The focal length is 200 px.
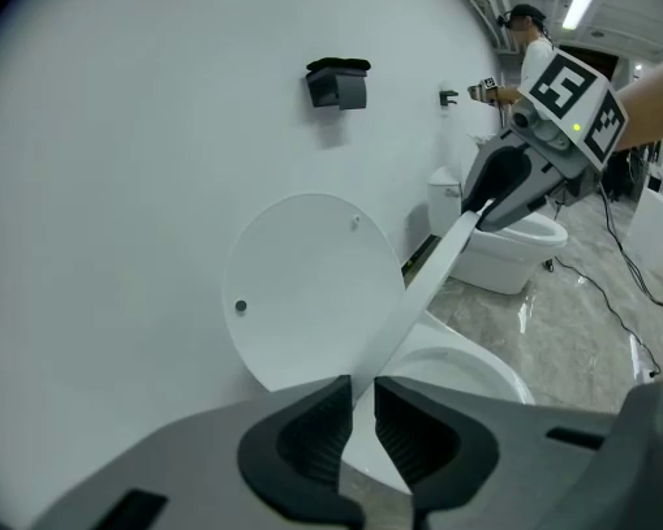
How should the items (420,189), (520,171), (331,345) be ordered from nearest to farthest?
1. (520,171)
2. (331,345)
3. (420,189)

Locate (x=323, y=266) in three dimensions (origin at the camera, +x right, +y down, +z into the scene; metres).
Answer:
(-0.014, 0.002, 0.353)

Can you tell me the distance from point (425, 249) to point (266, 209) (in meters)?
1.400

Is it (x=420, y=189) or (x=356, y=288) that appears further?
(x=420, y=189)

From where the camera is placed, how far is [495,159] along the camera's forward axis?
16.4 centimetres

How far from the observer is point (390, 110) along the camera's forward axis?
0.785 m

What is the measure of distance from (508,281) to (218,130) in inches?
55.40

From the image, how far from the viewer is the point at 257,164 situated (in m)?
0.521

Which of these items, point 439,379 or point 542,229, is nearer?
point 439,379

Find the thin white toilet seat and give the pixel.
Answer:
[422, 285]

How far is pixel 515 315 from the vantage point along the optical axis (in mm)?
760

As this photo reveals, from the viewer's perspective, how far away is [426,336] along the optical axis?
440 mm

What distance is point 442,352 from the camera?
409 mm

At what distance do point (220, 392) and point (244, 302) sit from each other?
0.564 m

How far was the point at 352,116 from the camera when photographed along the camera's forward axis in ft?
2.198

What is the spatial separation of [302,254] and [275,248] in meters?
0.048

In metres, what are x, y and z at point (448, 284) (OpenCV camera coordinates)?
(0.726, 0.114, 1.086)

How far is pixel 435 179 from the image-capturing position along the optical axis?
880 millimetres
